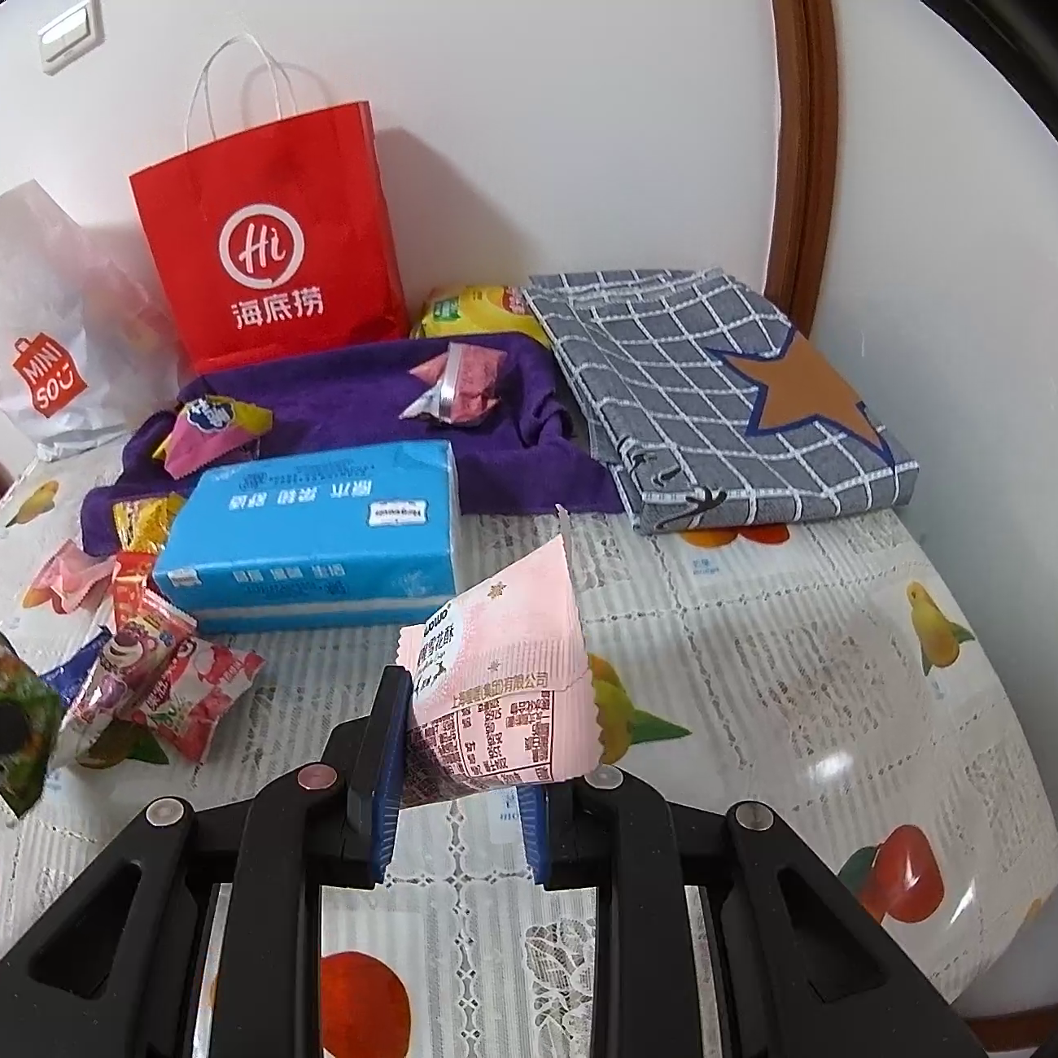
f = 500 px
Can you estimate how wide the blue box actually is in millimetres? about 93 mm
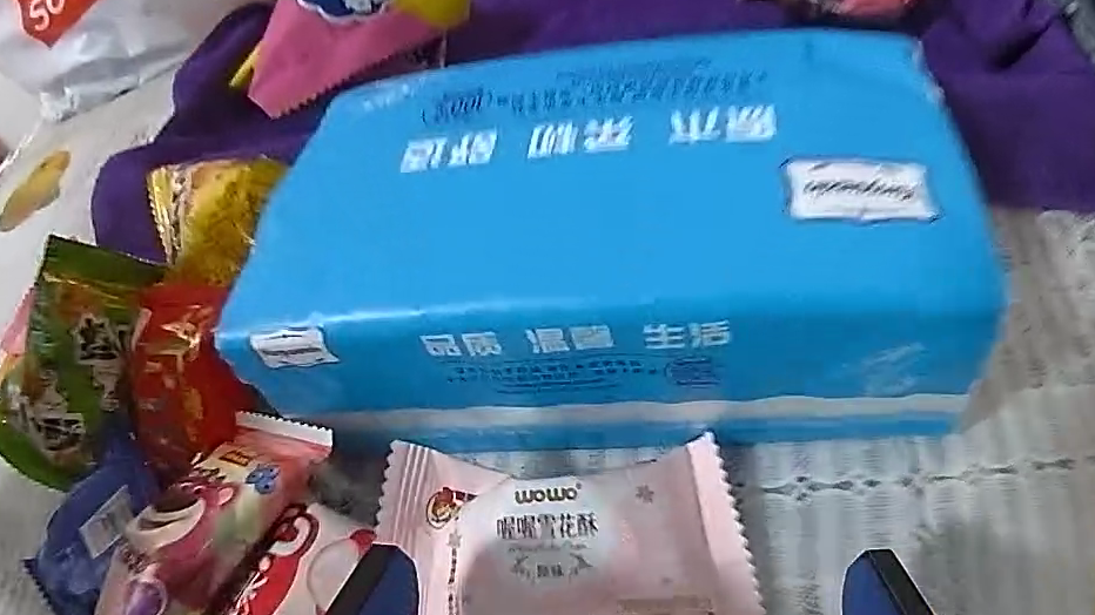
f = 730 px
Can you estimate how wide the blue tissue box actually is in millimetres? about 91 mm
